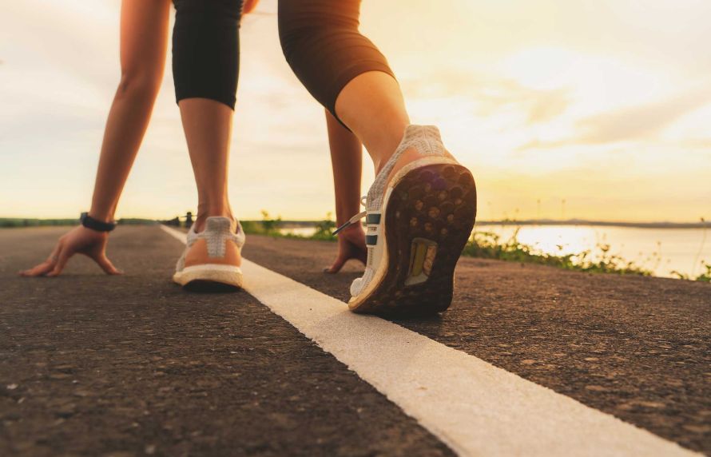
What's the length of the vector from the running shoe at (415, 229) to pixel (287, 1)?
0.387 m
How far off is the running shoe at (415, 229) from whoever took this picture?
1.013 m
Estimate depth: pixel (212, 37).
1.368 m
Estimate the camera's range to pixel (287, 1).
1.164 m
